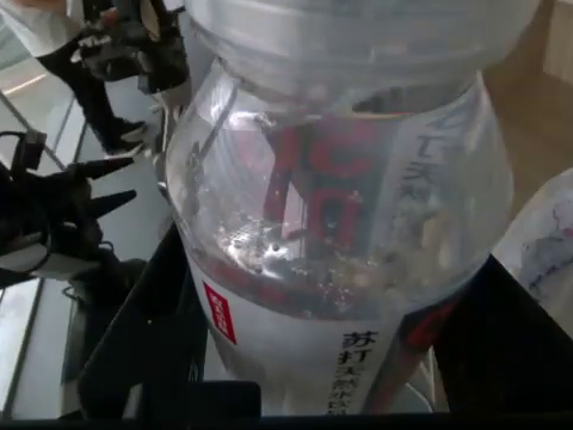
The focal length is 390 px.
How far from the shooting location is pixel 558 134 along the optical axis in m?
0.730

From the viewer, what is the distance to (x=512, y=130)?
769 millimetres

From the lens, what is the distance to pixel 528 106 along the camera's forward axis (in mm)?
807

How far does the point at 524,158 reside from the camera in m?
0.714

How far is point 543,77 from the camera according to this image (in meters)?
0.839

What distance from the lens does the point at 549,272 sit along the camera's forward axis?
52.1 centimetres

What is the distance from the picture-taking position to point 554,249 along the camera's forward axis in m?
0.519

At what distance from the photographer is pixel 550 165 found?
68.3cm

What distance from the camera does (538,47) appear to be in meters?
0.796
